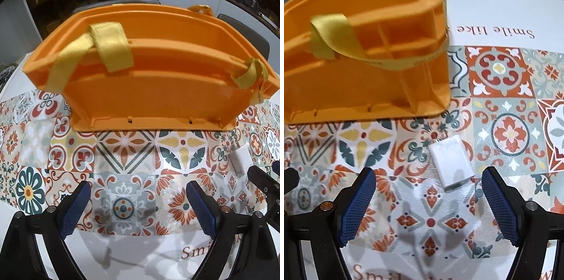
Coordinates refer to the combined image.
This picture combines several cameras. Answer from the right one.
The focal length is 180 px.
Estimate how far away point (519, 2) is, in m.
0.317
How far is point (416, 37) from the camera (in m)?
0.114
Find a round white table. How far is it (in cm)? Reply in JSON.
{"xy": [513, 7], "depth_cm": 30.7}
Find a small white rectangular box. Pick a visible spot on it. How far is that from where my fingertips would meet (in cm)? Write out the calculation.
Where the fingertips would meet: at (429, 172), depth ≈ 12.9 cm
Small white rectangular box: at (451, 164), depth ≈ 17.3 cm
Forward = object depth - fingertip depth = 17.3 - 12.9 = 4.4 cm
Right of the fingertips ≈ 2.2 cm
Down from the fingertips ≈ 0.4 cm
Total distance = √(forward² + right² + down²) = √(4.4² + 2.2² + 0.4²) = 4.9 cm
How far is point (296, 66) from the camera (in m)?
0.129
